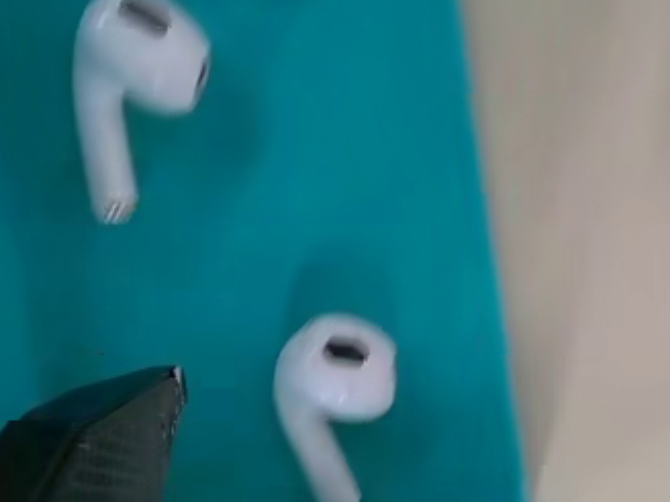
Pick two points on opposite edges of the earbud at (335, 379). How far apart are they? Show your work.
Physical size ≈ 3.1 cm
Edge pixels: (303, 470), (358, 316)
Size in pixels = √((358 − 303)² + (470 − 316)²) = 164 px
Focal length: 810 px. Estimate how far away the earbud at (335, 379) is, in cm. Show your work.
Distance from the camera = focal length × physical size / size in pixels = 810 × 3.1 / 164 = 15.3 cm
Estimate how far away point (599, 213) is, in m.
0.172
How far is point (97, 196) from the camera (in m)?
0.142
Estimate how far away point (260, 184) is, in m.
0.157
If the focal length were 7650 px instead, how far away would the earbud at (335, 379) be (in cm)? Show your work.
Distance from the camera = focal length × physical size / size in pixels = 7650 × 3.1 / 164 = 144.6 cm
